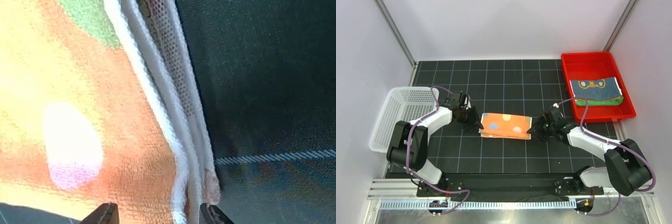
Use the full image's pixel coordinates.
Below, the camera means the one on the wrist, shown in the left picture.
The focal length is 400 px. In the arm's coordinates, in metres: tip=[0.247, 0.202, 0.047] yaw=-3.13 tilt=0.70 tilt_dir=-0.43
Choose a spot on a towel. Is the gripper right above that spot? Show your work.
Towel: at (42, 119)
Going straight down, the gripper lands at: (170, 204)
Gap right in the picture ~ -0.084 m
Gap up in the picture ~ 0.009 m
Picture right, in the arm's axes = (cos(yaw), sin(yaw)) = (cos(-3.13), sin(-3.13)) = (-1.000, -0.012)
Picture up, in the arm's axes = (-sin(yaw), cos(yaw)) = (0.012, -1.000)
Move = gap right * picture right + gap up * picture up = -0.084 * (-1.000, -0.012) + 0.009 * (0.012, -1.000) = (0.084, -0.008) m
Goal = tip + move = (0.247, 0.202) + (0.084, -0.008) = (0.331, 0.194) m
Distance to move = sqrt(0.084**2 + (-0.008)**2) = 0.084 m
Lined up (within 0.02 m)? 0.084 >= 0.02, so no
